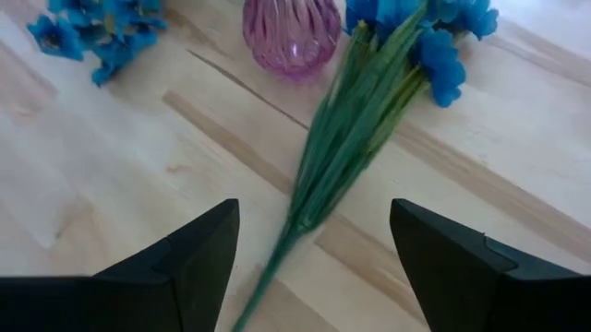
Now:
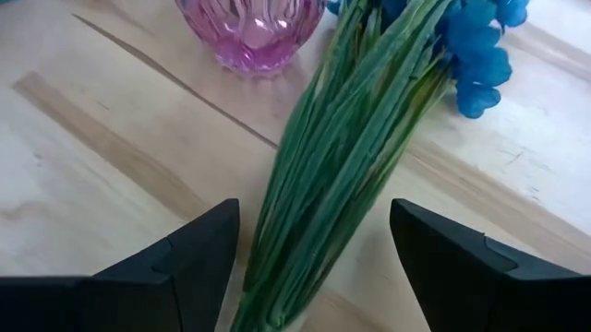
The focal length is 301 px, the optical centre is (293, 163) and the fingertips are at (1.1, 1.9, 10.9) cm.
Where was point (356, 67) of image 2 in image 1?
[356, 81]
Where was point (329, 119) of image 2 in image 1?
[336, 116]
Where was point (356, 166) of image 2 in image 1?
[353, 145]
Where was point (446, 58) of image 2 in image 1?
[422, 67]
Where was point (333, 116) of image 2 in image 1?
[339, 115]
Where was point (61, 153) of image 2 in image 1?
[191, 137]
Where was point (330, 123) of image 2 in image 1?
[336, 119]
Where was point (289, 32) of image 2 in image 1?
[314, 60]
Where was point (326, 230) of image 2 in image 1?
[332, 180]
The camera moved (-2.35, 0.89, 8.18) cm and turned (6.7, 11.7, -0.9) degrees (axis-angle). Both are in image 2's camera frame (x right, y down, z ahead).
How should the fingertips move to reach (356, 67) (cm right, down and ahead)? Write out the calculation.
In image 1: (356, 81)
Lens distortion: small
Corrected for the turn = (356, 81) rotated by (-6.7, -11.7, 0.9) degrees = (294, 120)
Disparity in x = 294 - 356 = -62 px
Pixels from centre = 294 - 293 = 1 px
Depth = (focal length · move right - pixels from centre · move ahead) / disparity = (301 · (-2.35) - 1 · 8.18) / (-62) = (-707.35 - 8.18) / (-62) = -715.53 / (-62) = 11.5 cm
Right of the camera = (x - centre x) · depth / focal length = (356 - 293) · 11.5 / 301 = 2.4 cm
Down from the camera = (y - centre y) · depth / focal length = (67 - 163) · 11.5 / 301 = -3.7 cm
Offset = (right, down, depth) - fingertips = (2.4, -3.7, 11.5) - (1.1, 1.9, 10.9) = (1.3, -5.6, 0.6) cm
Is that point where the fingertips would close? no
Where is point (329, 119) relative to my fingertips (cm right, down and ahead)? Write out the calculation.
In image 1: (336, 116)
Lens distortion: small
Corrected for the turn = (336, 116) rotated by (-6.7, -11.7, 0.9) degrees = (274, 152)
Disparity in x = 274 - 329 = -55 px
Pixels from centre = 274 - 293 = -19 px
Depth = (focal length · move right - pixels from centre · move ahead) / disparity = (301 · (-2.35) - (-19) · 8.18) / (-55) = (-707.35 - (-155.42)) / (-55) = -551.93 / (-55) = 10.0 cm
Right of the camera = (x - centre x) · depth / focal length = (329 - 293) · 10.0 / 301 = 1.2 cm
Down from the camera = (y - centre y) · depth / focal length = (119 - 163) · 10.0 / 301 = -1.5 cm
Offset = (right, down, depth) - fingertips = (1.2, -1.5, 10.0) - (1.1, 1.9, 10.9) = (0.1, -3.4, -0.9) cm
Is that point where the fingertips would close? no
